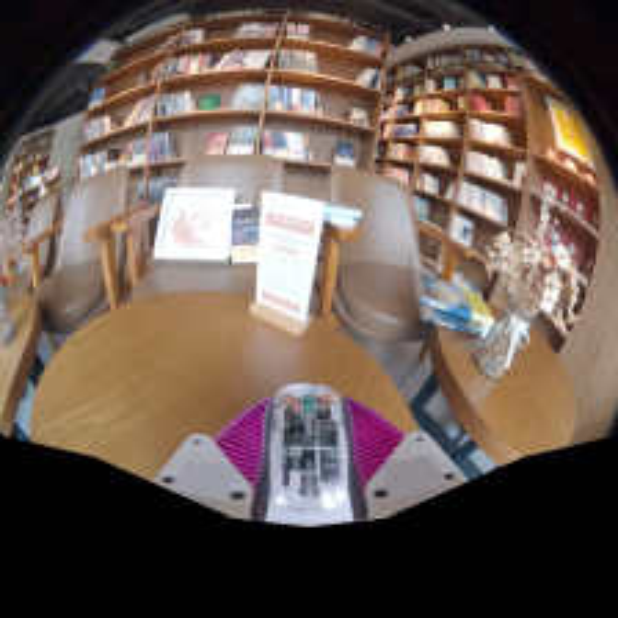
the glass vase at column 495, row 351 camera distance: 14.0 inches
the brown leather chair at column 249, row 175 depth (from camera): 33.7 inches
